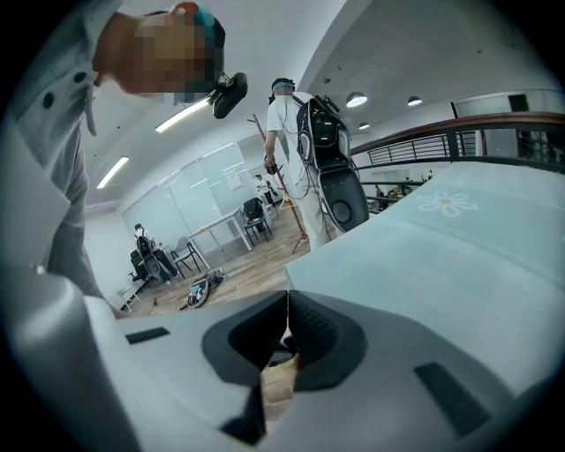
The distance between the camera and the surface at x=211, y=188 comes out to 3.01m.
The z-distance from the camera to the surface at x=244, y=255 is 2.33m.
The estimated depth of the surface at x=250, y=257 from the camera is 2.18m.
